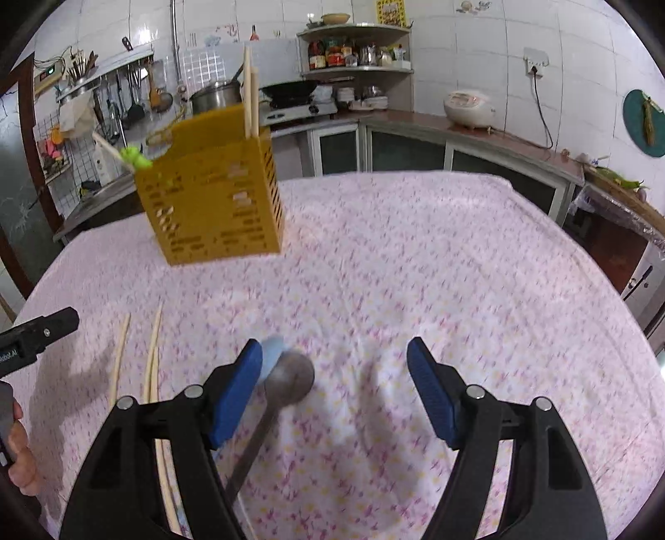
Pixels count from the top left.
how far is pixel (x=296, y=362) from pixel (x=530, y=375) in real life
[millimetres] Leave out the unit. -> 181
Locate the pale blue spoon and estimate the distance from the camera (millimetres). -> (x=272, y=351), 179mm
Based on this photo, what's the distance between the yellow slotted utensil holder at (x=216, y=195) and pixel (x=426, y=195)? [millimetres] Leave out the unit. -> 293
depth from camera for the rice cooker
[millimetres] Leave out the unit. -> 869
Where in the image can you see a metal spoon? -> (x=291, y=376)
